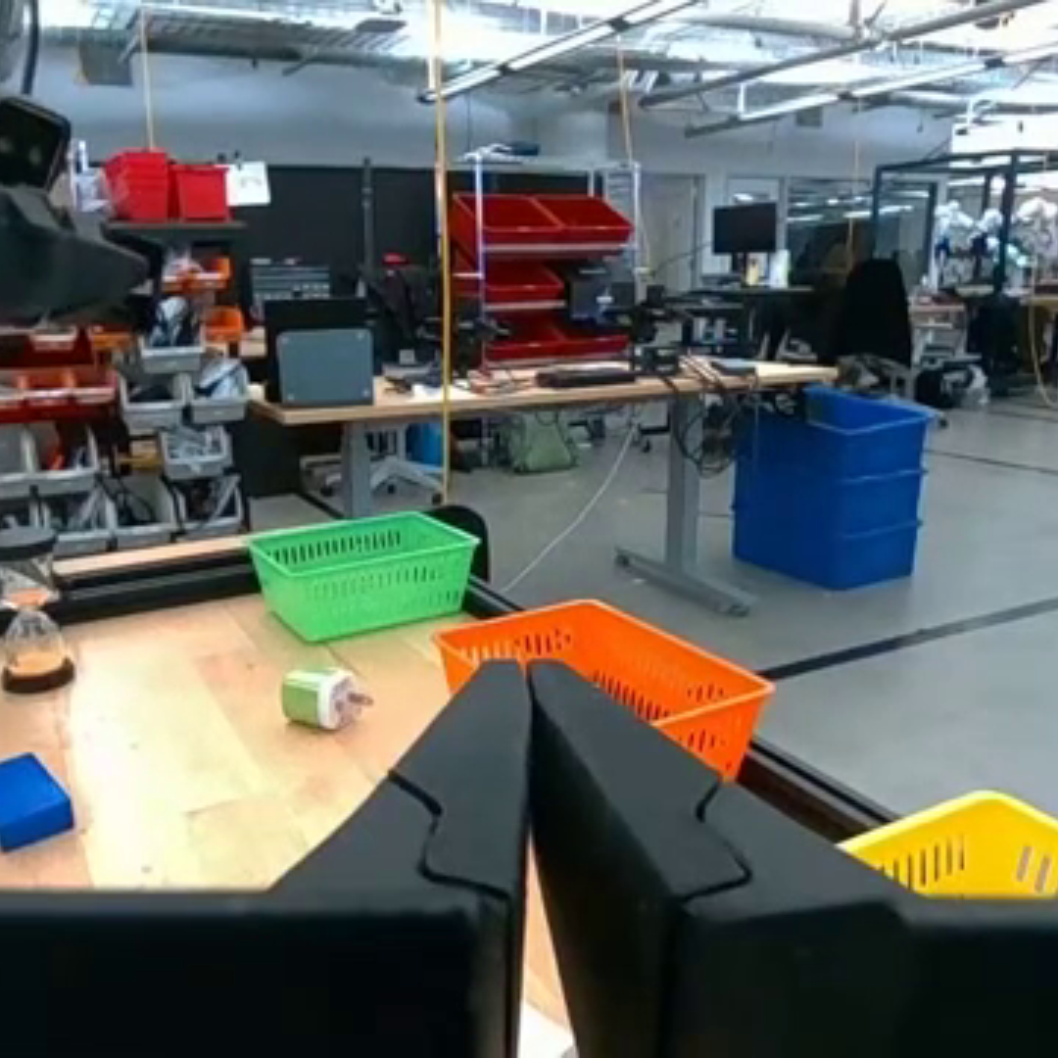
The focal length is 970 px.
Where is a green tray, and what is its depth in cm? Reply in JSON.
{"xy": [360, 574], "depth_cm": 67.7}
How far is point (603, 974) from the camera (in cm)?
7.4
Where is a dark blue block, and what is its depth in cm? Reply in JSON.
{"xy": [16, 792], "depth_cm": 45.8}
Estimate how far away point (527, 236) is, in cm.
306.9
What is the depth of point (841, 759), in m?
2.017
